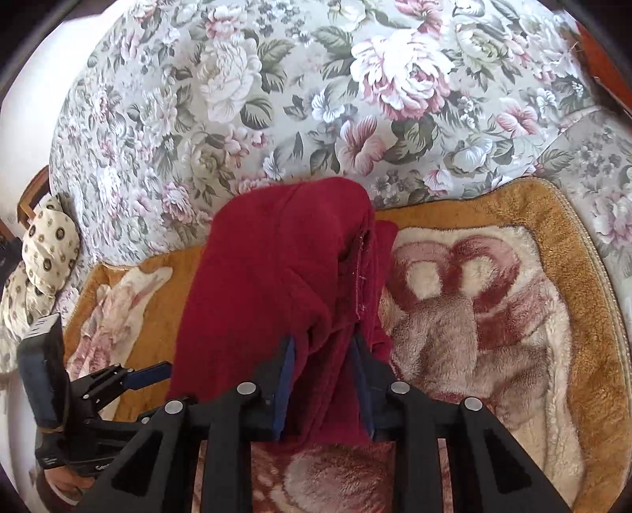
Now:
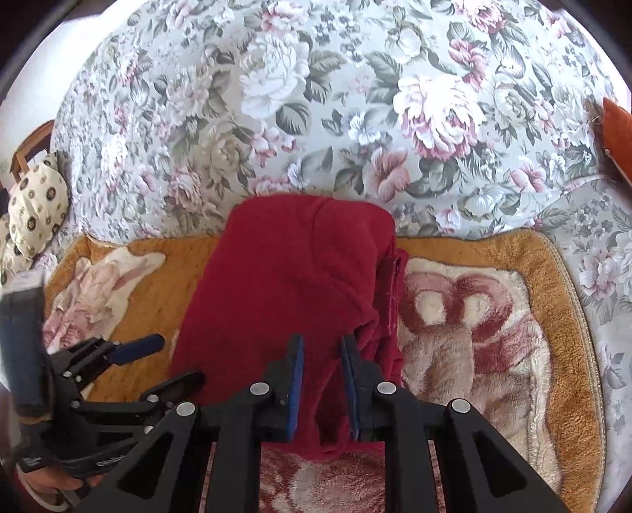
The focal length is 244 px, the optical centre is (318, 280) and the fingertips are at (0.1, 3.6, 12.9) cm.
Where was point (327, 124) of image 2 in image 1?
[290, 111]
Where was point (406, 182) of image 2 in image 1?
[382, 150]
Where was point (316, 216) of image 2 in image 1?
[286, 205]
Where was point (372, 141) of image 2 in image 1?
[338, 117]
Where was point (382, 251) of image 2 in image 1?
[352, 229]
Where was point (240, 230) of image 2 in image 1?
[221, 234]
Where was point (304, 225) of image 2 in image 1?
[275, 217]
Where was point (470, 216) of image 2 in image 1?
[461, 172]
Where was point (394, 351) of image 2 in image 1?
[372, 335]
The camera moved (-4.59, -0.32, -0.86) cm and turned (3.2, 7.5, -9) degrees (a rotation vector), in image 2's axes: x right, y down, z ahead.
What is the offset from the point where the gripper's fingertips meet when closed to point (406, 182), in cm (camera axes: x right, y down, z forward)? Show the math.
Match in image 1: (382, 150)
Lens distortion: significant, but it mostly cancels in the depth
With the camera's turn undone = (382, 150) rotated by (-3.2, -7.5, 9) degrees = (365, 179)
Parallax in x = 365 − 406 = -41 px
Pixels from centre = 365 − 318 = 47 px
Depth = (focal length × move right − pixels from centre × move ahead) / parallax = (244 × (-4.59) − 47 × (-0.86)) / (-41) = (-1119.96 − (-40.42)) / (-41) = -1079.54 / (-41) = 26.3 cm
Right of the camera ≈ 10.6 cm
Down from the camera ≈ -11.7 cm
Offset = (right, down, depth) − fingertips = (10.6, -11.7, 26.3) − (0.1, 3.6, 12.9) = (10.5, -15.3, 13.4) cm
Between the fingers? no
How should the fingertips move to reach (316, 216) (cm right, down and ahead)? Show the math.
Match in image 1: (286, 205)
Lens distortion: small
With the camera's turn undone = (286, 205) rotated by (-3.2, -7.5, 9) degrees = (265, 212)
Parallax in x = 265 − 316 = -51 px
Pixels from centre = 265 − 318 = -53 px
Depth = (focal length × move right − pixels from centre × move ahead) / parallax = (244 × (-4.59) − (-53) × (-0.86)) / (-51) = (-1119.96 − 45.58) / (-51) = -1165.54 / (-51) = 22.9 cm
Right of the camera ≈ -0.1 cm
Down from the camera ≈ -6.2 cm
Offset = (right, down, depth) − fingertips = (-0.1, -6.2, 22.9) − (0.1, 3.6, 12.9) = (-0.2, -9.8, 10.0) cm
Between the fingers? no
